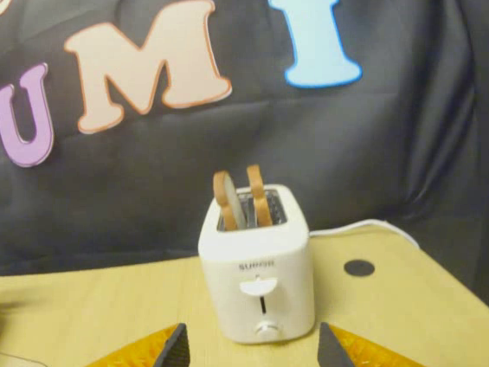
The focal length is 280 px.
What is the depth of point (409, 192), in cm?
65.6
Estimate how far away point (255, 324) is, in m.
0.336
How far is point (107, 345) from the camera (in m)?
0.367
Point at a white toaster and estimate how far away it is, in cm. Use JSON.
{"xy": [257, 264], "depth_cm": 29.5}
